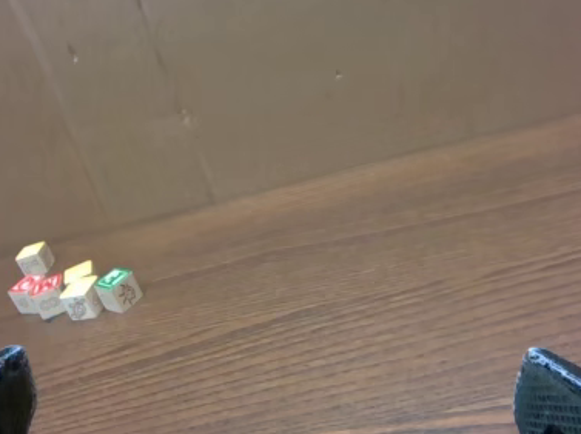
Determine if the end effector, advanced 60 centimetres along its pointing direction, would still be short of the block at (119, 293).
No.
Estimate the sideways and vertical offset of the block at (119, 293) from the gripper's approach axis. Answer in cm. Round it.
15 centimetres to the left, then 22 centimetres down.
